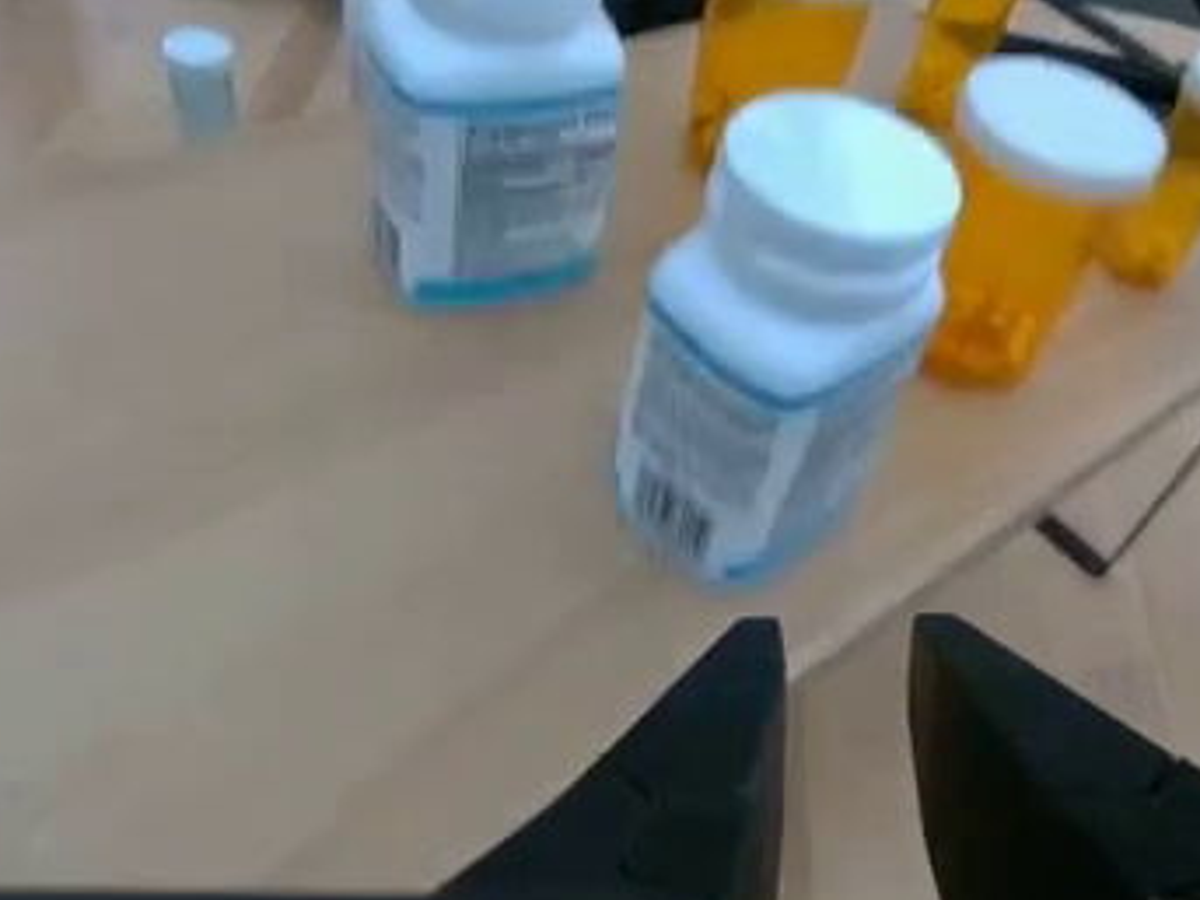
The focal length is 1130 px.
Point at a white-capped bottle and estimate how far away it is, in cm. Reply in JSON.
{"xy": [792, 288], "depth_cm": 17.4}
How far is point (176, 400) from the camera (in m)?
0.223
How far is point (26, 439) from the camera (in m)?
0.210
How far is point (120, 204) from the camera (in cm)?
25.6
